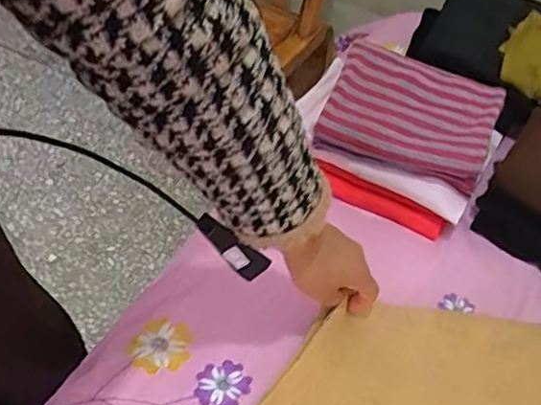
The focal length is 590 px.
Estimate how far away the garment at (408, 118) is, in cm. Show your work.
Edge pixels: (332, 89), (491, 147)
Actual span ≈ 22.0 cm
Apparent span = sqrt((491 - 332)^2 + (147 - 89)^2) = 169 px
Distance = focal length * actual span / apparent span = 590 * 22.0 / 169 = 76.8 cm
